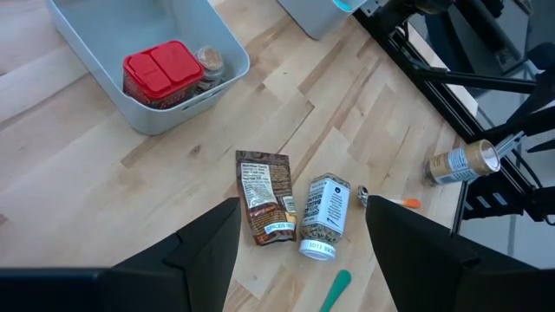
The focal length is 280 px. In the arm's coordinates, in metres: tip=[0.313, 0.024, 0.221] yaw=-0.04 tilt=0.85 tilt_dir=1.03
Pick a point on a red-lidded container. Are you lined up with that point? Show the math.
Red-lidded container: pixel (162, 69)
Spot straight below the gripper: (185, 244)
Error right in the picture ≈ -0.055 m
Error up in the picture ≈ 0.149 m
Picture right, in the arm's axes = (cos(yaw), sin(yaw)) = (cos(-0.04), sin(-0.04)) = (0.999, -0.040)
Picture up, in the arm's axes = (-sin(yaw), cos(yaw)) = (0.040, 0.999)
Move = error right × picture right + error up × picture up = -0.055 × (0.999, -0.040) + 0.149 × (0.040, 0.999) = (-0.049, 0.151) m
Goal = tip + move = (0.313, 0.024) + (-0.049, 0.151) = (0.264, 0.175) m
Distance to move = √((-0.049)² + 0.151²) = 0.159 m
Lined up (within 0.02 m)? 0.159 ≥ 0.02, so no
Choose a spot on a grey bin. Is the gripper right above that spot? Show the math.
Grey bin: pixel (110, 29)
Spot straight below the gripper: (185, 244)
Error right in the picture ≈ -0.119 m
Error up in the picture ≈ 0.245 m
Picture right, in the arm's axes = (cos(yaw), sin(yaw)) = (cos(-0.04), sin(-0.04)) = (0.999, -0.040)
Picture up, in the arm's axes = (-sin(yaw), cos(yaw)) = (0.040, 0.999)
Move = error right × picture right + error up × picture up = -0.119 × (0.999, -0.040) + 0.245 × (0.040, 0.999) = (-0.109, 0.250) m
Goal = tip + move = (0.313, 0.024) + (-0.109, 0.250) = (0.204, 0.274) m
Distance to move = √((-0.109)² + 0.250²) = 0.273 m
Lined up (within 0.02 m)? 0.273 ≥ 0.02, so no
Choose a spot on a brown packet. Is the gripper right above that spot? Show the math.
Brown packet: pixel (264, 185)
Spot straight below the gripper: (185, 244)
Error right in the picture ≈ 0.090 m
Error up in the picture ≈ 0.077 m
Picture right, in the arm's axes = (cos(yaw), sin(yaw)) = (cos(-0.04), sin(-0.04)) = (0.999, -0.040)
Picture up, in the arm's axes = (-sin(yaw), cos(yaw)) = (0.040, 0.999)
Move = error right × picture right + error up × picture up = 0.090 × (0.999, -0.040) + 0.077 × (0.040, 0.999) = (0.093, 0.073) m
Goal = tip + move = (0.313, 0.024) + (0.093, 0.073) = (0.406, 0.097) m
Distance to move = √(0.093² + 0.073²) = 0.118 m
Lined up (within 0.02 m)? 0.118 ≥ 0.02, so no
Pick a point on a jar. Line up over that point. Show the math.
Jar: pixel (323, 225)
Spot straight below the gripper: (185, 244)
Error right in the picture ≈ 0.154 m
Error up in the picture ≈ 0.026 m
Picture right, in the arm's axes = (cos(yaw), sin(yaw)) = (cos(-0.04), sin(-0.04)) = (0.999, -0.040)
Picture up, in the arm's axes = (-sin(yaw), cos(yaw)) = (0.040, 0.999)
Move = error right × picture right + error up × picture up = 0.154 × (0.999, -0.040) + 0.026 × (0.040, 0.999) = (0.155, 0.020) m
Goal = tip + move = (0.313, 0.024) + (0.155, 0.020) = (0.468, 0.044) m
Distance to move = √(0.155² + 0.020²) = 0.156 m
Lined up to begin with (within 0.02 m)? 0.156 ≥ 0.02, so no
